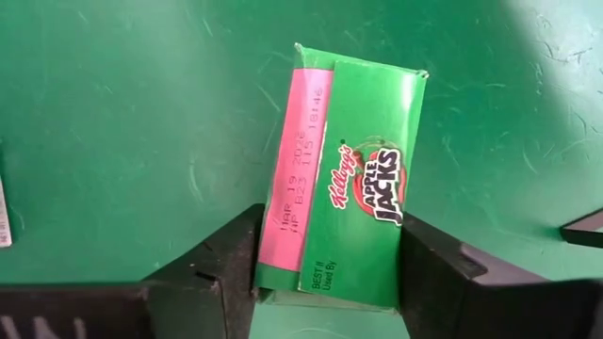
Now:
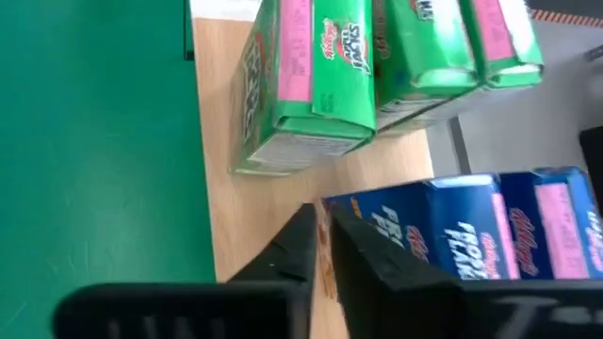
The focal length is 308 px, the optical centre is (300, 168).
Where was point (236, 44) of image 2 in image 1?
out of view
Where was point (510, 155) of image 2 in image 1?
out of view
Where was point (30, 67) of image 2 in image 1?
out of view
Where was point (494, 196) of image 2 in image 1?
out of view
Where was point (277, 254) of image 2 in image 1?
on the gripper
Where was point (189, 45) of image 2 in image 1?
out of view
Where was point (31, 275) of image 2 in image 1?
[276, 78]
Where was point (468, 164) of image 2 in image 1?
out of view
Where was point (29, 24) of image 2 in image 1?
out of view
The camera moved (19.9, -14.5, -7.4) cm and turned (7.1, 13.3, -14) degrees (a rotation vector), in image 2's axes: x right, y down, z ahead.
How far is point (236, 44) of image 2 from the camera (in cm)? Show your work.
Match in image 1: out of view, so can't triangulate
Depth by eye ≈ 23.4 cm
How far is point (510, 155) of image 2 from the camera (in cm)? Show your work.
Match in image 1: out of view, so can't triangulate
Depth by eye ≈ 171.0 cm
